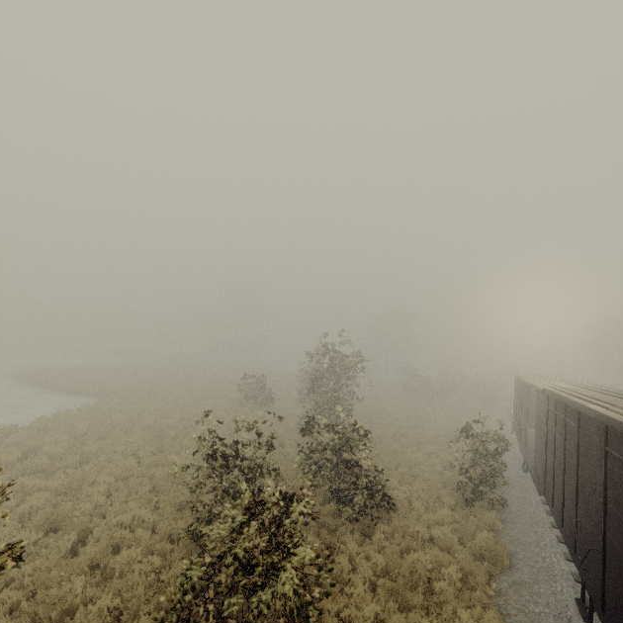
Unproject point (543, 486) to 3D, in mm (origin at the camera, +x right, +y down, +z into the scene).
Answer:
(8015, 6060, 10904)

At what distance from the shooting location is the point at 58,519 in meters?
9.10

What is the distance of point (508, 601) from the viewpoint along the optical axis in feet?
25.6

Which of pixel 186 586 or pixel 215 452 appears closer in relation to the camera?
pixel 186 586

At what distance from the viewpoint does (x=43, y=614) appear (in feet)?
20.3

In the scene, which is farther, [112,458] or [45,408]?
[45,408]

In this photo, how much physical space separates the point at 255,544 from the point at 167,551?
432 cm

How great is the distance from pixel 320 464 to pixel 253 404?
60.4 feet

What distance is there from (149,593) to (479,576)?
8.13m

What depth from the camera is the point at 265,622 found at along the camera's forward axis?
219 inches

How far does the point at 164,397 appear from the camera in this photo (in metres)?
26.3

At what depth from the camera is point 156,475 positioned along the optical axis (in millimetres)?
12324

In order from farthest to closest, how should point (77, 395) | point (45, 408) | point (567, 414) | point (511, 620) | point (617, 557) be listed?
1. point (77, 395)
2. point (45, 408)
3. point (567, 414)
4. point (511, 620)
5. point (617, 557)

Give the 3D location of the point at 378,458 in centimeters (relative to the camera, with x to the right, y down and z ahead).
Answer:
(380, 841, 1797)

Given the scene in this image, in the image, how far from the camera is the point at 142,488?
1127 centimetres

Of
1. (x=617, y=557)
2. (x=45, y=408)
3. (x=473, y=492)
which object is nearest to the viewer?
(x=617, y=557)

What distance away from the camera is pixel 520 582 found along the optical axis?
27.4ft

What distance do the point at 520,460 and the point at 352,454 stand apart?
13629 mm

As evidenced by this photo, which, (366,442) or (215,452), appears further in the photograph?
(366,442)

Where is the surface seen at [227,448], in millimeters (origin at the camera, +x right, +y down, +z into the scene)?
(-2275, 3751, 8596)
